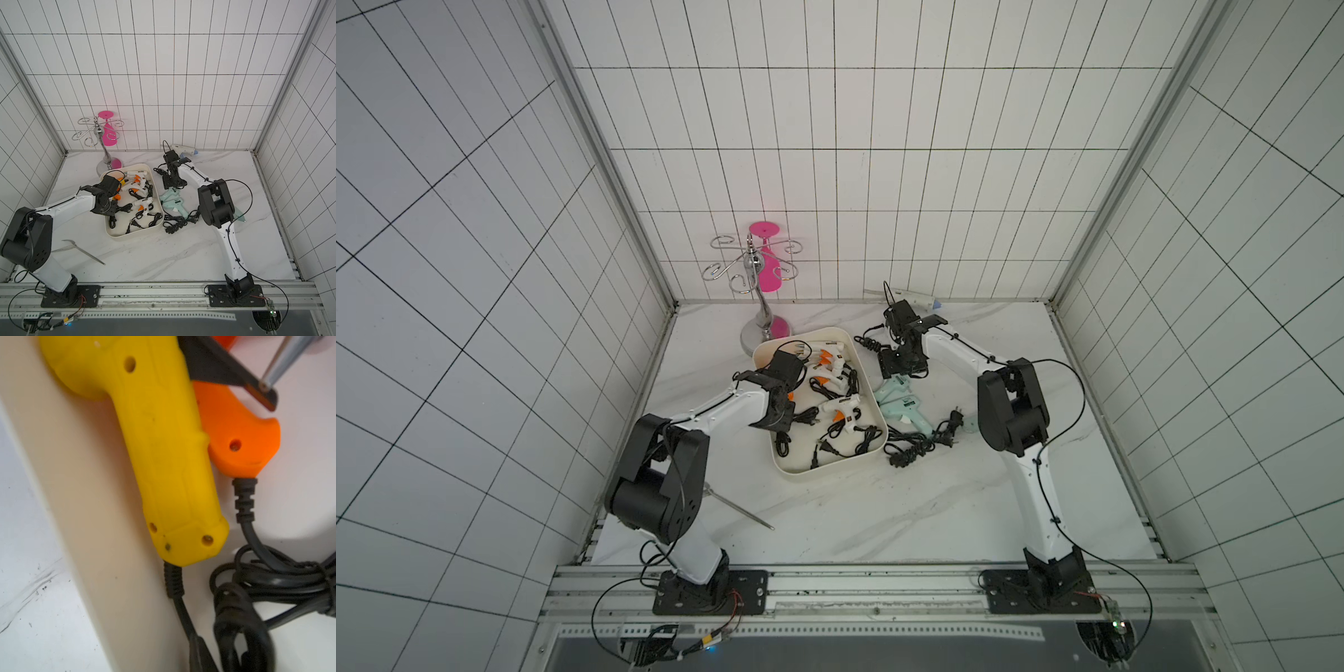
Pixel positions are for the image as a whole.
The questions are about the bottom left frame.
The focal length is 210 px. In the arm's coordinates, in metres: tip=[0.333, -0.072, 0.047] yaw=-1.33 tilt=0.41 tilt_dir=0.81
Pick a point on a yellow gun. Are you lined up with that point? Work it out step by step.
Yellow gun: pixel (158, 450)
Where the gripper would land: (176, 605)
Offset right in the image ≈ 0.001 m
Offset up in the image ≈ 0.078 m
Image right, in the arm's axes = (cos(yaw), sin(yaw)) = (cos(-1.33), sin(-1.33)) = (0.238, -0.971)
Image up, in the arm's axes = (-sin(yaw), cos(yaw)) = (0.971, 0.238)
Move = offset right × image right + offset up × image up = 0.001 × (0.238, -0.971) + 0.078 × (0.971, 0.238) = (0.076, 0.018) m
Goal = tip + move = (0.333, -0.072) + (0.076, 0.018) = (0.409, -0.054) m
Distance to move = √(0.076² + 0.018²) = 0.078 m
Lined up (within 0.02 m)? 0.078 ≥ 0.02, so no
